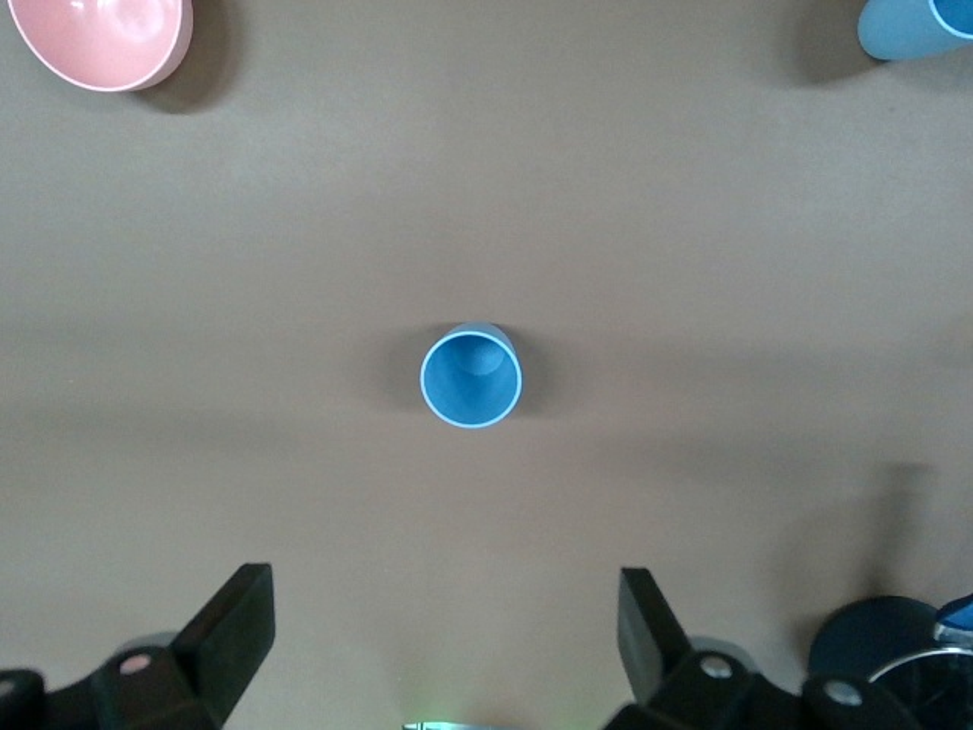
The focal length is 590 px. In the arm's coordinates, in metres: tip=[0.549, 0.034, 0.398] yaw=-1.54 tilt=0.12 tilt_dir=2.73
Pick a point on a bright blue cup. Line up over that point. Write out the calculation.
Bright blue cup: at (472, 374)
Spot straight below the gripper: (496, 335)
Error right in the image ≈ -0.024 m
Error up in the image ≈ -0.038 m
Image right, in the arm's axes = (cos(yaw), sin(yaw)) = (cos(-1.54), sin(-1.54)) = (0.031, -1.000)
Image up, in the arm's axes = (-sin(yaw), cos(yaw)) = (1.000, 0.031)
Move = error right × image right + error up × image up = -0.024 × (0.031, -1.000) + (-0.038) × (1.000, 0.031) = (-0.039, 0.023) m
Goal = tip + move = (0.549, 0.034) + (-0.039, 0.023) = (0.510, 0.057) m
Length of the move = √((-0.039)² + 0.023²) = 0.045 m
Already lined up (within 0.02 m)? 0.045 ≥ 0.02, so no
